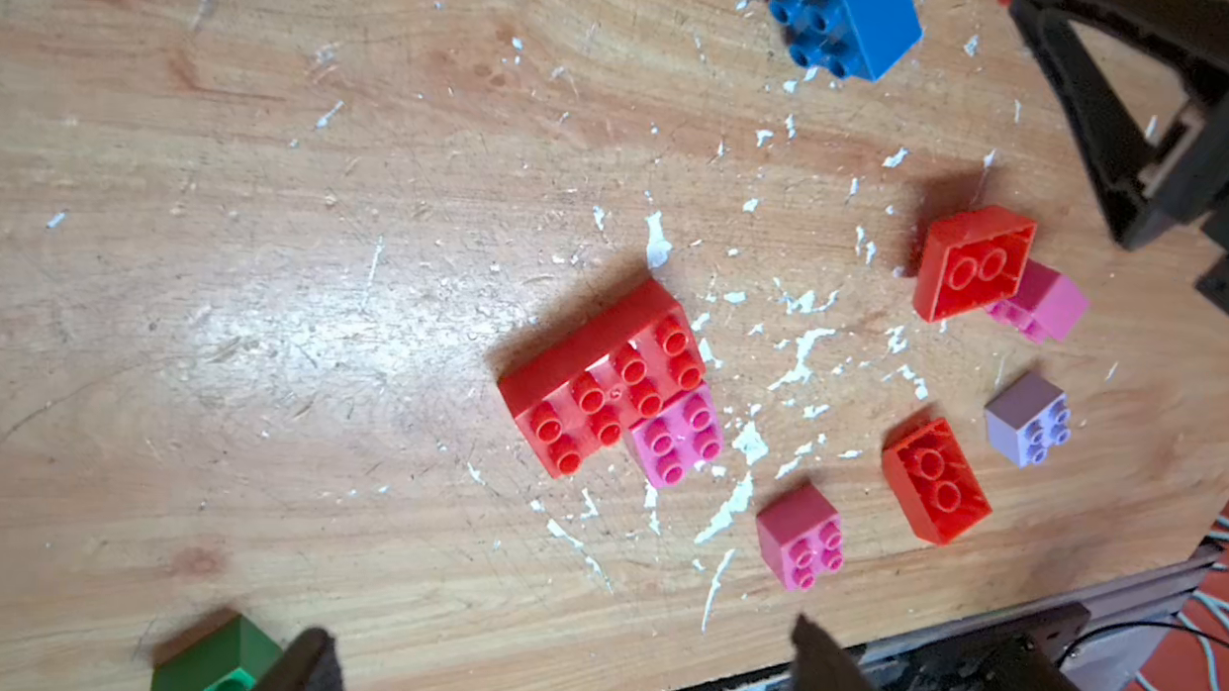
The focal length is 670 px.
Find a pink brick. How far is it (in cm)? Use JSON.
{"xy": [679, 443], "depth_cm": 23.8}
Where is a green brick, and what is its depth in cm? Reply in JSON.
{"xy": [198, 686], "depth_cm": 20.6}
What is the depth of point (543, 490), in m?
0.250
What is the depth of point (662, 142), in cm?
20.8
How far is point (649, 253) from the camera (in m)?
0.224
